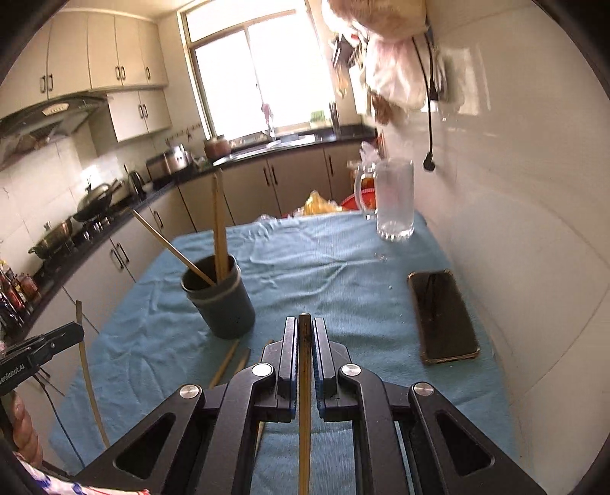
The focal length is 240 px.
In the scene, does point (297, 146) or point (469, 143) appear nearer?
point (469, 143)

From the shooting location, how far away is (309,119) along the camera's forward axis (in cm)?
170.6

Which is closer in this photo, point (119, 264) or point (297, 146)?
point (119, 264)

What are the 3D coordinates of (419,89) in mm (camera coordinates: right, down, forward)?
(313, -458, 428)

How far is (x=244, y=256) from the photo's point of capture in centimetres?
50.0

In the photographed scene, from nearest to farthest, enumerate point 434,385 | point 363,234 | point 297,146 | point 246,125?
point 434,385
point 363,234
point 297,146
point 246,125

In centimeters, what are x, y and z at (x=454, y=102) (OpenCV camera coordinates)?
(33.9, -35.5, 34.0)

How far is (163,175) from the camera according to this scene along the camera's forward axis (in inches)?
56.94

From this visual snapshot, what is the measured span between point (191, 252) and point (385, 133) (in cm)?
105.5

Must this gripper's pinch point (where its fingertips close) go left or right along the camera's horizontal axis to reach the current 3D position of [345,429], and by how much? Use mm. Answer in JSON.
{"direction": "right", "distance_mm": 45}

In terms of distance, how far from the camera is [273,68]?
4.811 ft

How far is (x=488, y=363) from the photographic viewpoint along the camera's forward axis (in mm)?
197

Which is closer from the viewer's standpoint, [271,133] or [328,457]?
[328,457]

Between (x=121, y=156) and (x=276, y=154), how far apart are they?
1.41 m

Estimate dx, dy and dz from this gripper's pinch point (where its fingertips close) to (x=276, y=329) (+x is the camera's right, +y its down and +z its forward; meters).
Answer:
(-0.036, 0.058, 0.196)

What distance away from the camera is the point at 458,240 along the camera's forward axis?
0.49m

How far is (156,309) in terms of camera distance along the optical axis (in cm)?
40.6

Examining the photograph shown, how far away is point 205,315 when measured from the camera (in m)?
0.30

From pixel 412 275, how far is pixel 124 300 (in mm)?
624

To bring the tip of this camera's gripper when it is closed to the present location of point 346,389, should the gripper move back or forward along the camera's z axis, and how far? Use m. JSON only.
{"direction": "back", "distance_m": 0.057}

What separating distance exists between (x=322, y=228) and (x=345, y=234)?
64 mm

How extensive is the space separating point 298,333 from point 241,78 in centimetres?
224.6

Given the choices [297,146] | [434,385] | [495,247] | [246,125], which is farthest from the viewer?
[246,125]

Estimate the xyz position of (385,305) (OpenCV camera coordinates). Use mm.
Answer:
(122, 62, 319)

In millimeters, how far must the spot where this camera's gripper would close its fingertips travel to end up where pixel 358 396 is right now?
66

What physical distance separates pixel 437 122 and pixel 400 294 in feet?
1.57

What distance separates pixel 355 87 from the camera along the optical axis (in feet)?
4.12
